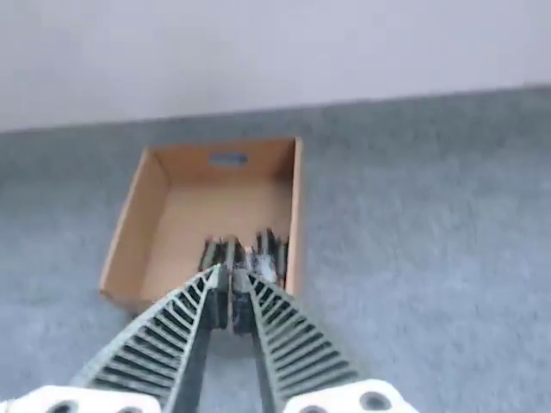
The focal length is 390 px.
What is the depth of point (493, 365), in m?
0.33
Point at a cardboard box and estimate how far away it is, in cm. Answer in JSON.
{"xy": [194, 193], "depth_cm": 49.5}
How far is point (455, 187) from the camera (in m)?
0.43
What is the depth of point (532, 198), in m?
0.40
